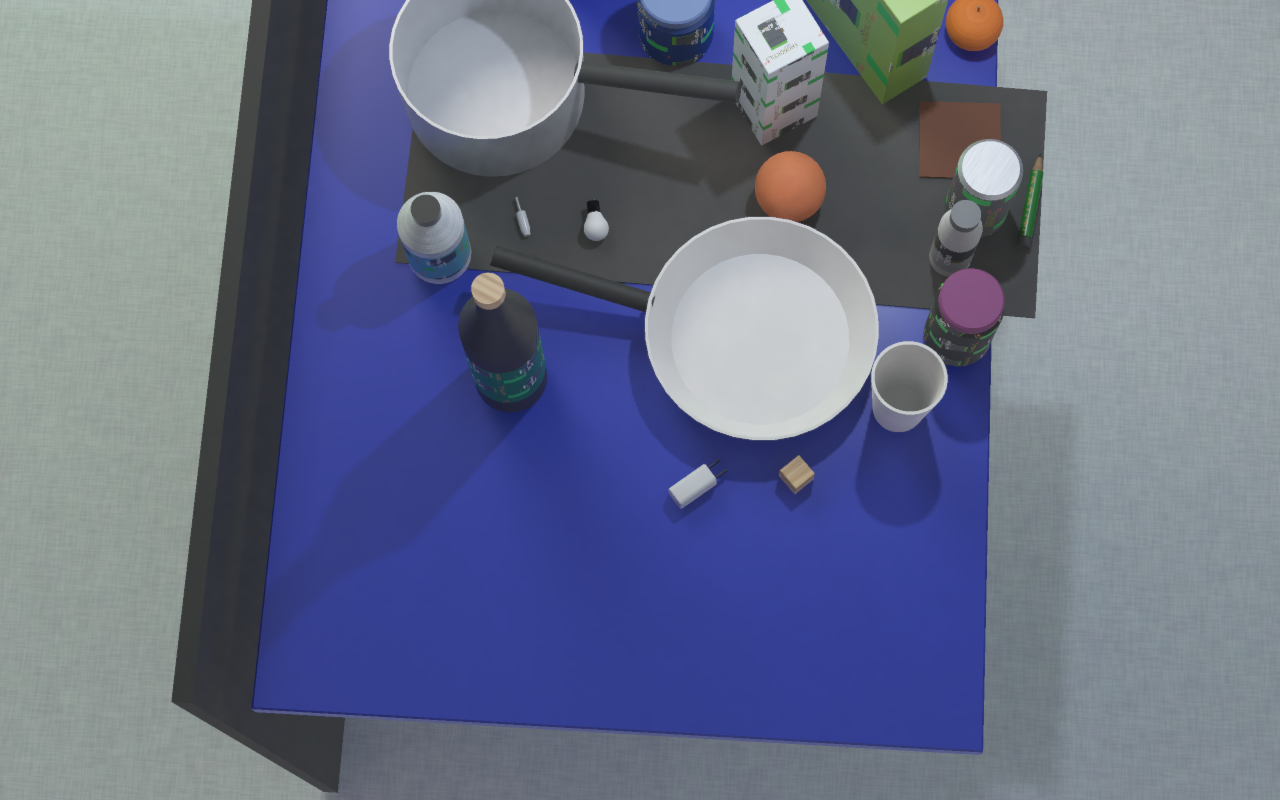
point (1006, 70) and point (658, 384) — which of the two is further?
point (1006, 70)

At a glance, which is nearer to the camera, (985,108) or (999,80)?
(985,108)

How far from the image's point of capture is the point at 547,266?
2.281m

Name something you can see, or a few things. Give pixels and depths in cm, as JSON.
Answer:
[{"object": "bottle", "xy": [956, 238], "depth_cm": 223.9}, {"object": "block", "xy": [796, 474], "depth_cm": 226.3}]

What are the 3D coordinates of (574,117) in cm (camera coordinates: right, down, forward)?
(-6.9, -30.0, 235.9)

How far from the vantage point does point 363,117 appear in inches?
94.44

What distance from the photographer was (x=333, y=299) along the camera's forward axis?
2.346 metres

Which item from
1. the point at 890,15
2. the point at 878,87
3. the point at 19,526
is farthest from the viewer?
the point at 19,526

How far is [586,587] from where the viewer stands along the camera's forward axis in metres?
2.262

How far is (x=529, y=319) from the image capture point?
212.7 centimetres

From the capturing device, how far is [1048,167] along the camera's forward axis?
327.8 cm

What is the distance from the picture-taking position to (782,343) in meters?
2.319

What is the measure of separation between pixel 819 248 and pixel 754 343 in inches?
4.72

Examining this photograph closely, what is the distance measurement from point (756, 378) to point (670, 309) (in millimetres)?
115

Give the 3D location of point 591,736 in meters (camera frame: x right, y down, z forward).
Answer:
(-0.067, 0.465, 3.071)

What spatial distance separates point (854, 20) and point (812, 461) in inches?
18.16

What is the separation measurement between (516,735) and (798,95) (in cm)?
114.8

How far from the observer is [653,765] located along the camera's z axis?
120.44 inches
